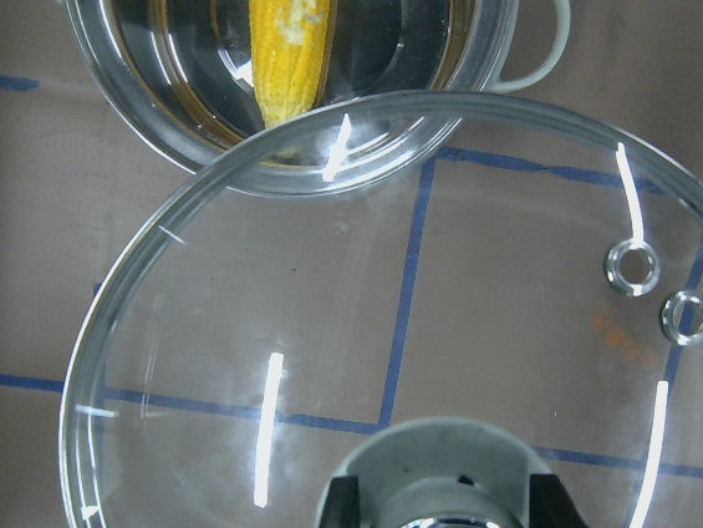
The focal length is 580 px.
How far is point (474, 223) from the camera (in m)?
0.460
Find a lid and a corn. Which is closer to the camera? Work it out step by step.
Lid: pixel (540, 280), depth: about 47.1 cm
Corn: pixel (291, 30), depth: about 35.7 cm
Depths: 35.7 < 47.1
Closer to the camera: corn
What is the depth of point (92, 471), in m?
0.193
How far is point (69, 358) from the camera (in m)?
0.477
